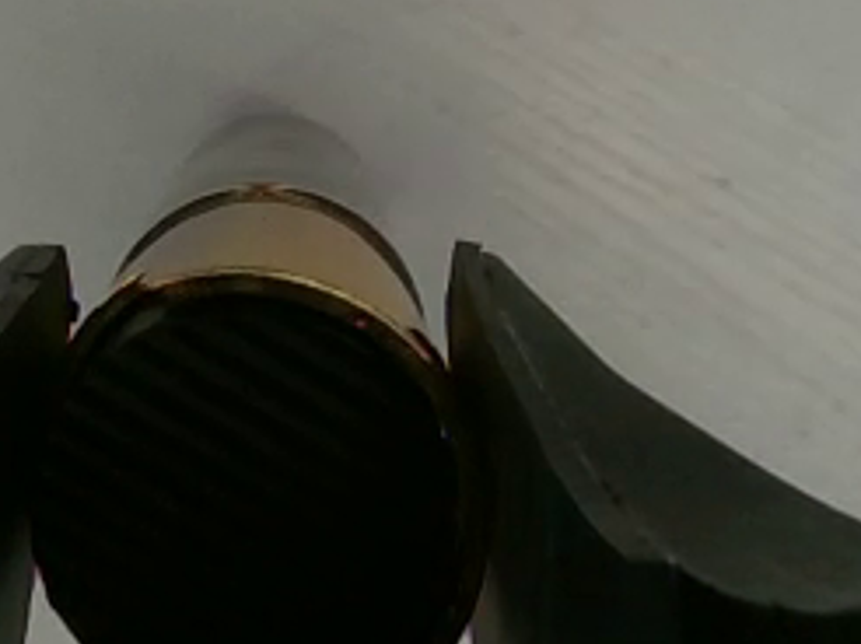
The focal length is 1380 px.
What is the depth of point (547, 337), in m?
0.116
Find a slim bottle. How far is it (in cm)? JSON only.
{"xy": [250, 474], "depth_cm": 11.9}
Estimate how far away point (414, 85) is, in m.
0.306
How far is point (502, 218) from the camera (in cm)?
30.4
